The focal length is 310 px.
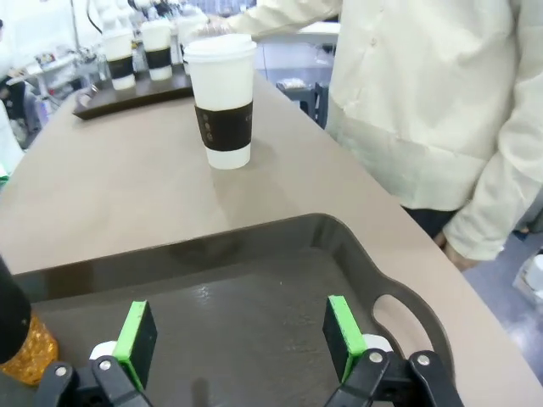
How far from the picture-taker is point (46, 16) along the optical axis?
1.60 m

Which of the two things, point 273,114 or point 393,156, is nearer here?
point 393,156

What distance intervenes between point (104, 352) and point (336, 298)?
0.298ft

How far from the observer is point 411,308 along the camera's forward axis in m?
0.21

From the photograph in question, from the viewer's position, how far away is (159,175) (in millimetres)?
405

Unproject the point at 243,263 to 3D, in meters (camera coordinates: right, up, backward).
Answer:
(-0.027, -0.048, -0.281)

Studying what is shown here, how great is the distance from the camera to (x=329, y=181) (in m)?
0.39

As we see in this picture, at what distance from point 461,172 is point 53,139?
2.530ft

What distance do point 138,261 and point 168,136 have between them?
0.999 feet

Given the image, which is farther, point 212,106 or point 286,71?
point 286,71

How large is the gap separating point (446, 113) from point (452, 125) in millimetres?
20

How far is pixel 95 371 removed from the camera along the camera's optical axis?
75 millimetres

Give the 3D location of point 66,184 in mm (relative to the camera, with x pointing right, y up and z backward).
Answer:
(-315, 41, -398)

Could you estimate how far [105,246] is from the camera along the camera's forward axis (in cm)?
30.1

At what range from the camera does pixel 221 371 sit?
0.20 meters

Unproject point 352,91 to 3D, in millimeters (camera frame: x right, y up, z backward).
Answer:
(128, 191, -455)

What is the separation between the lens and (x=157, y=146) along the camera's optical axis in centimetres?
47.6

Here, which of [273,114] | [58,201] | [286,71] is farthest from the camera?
[286,71]

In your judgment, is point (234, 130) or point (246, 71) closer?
point (246, 71)

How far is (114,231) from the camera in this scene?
1.042ft

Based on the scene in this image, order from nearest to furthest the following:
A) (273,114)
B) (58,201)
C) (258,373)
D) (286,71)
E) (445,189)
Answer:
(258,373)
(58,201)
(445,189)
(273,114)
(286,71)

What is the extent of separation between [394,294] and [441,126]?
0.911 ft

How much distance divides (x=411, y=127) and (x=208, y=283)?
33.9 cm
